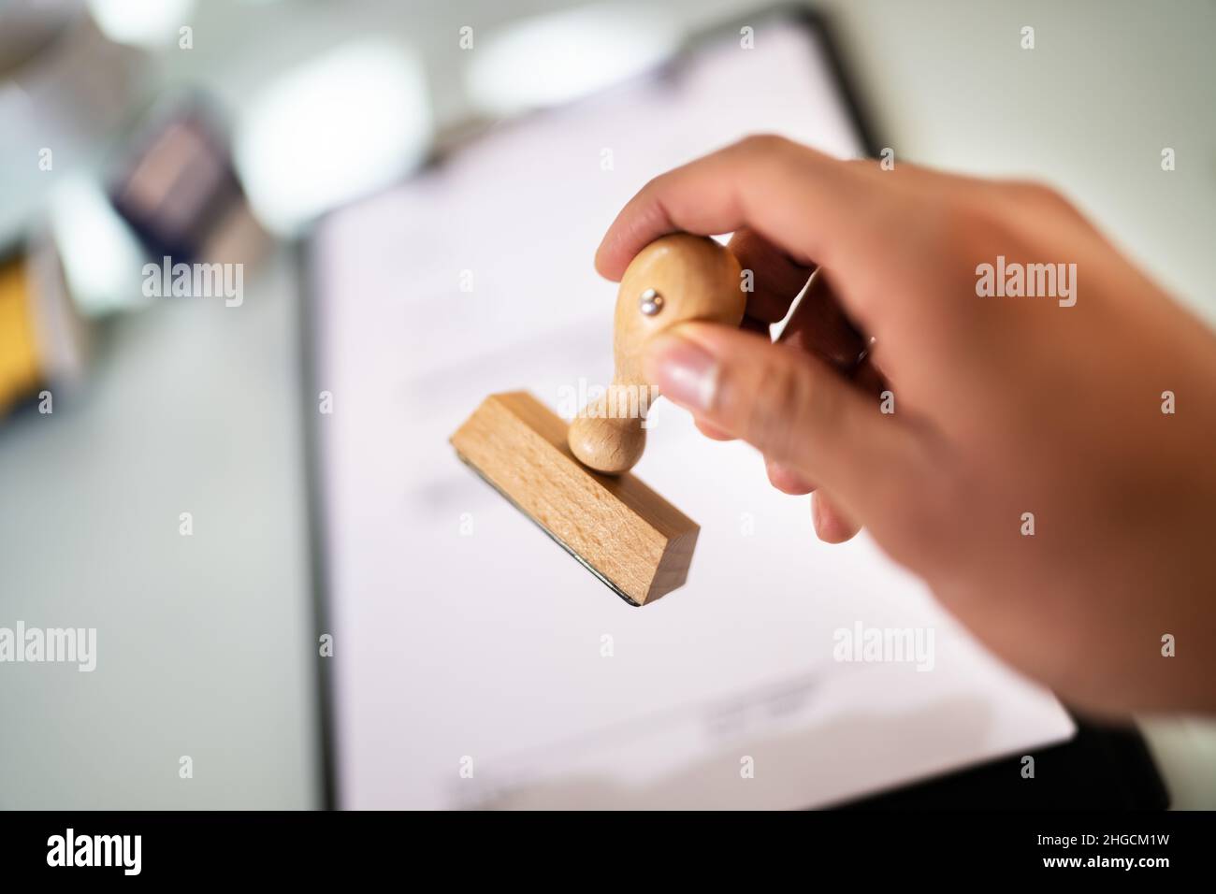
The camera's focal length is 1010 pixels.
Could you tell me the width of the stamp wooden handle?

0.026 m

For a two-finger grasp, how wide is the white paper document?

0.233 m

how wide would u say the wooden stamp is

0.054 m

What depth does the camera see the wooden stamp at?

0.228 m

